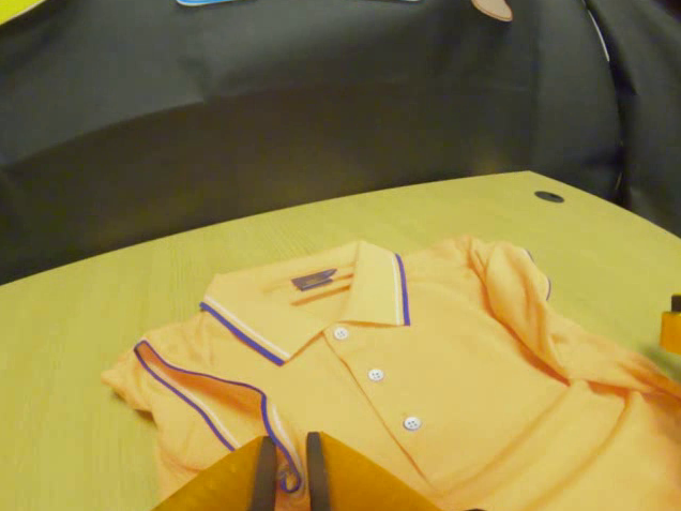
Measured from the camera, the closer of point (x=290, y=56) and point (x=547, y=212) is point (x=290, y=56).
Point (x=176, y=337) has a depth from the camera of 223 mm.
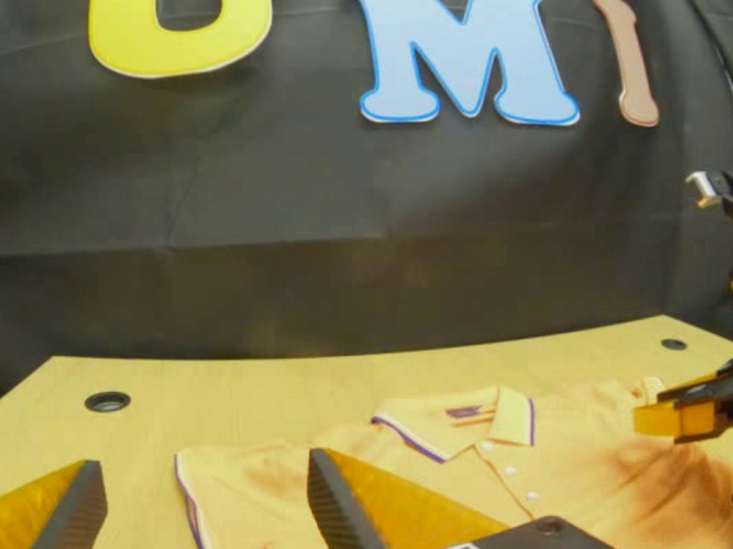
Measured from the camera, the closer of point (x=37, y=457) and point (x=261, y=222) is point (x=37, y=457).
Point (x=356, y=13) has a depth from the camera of 672 mm.
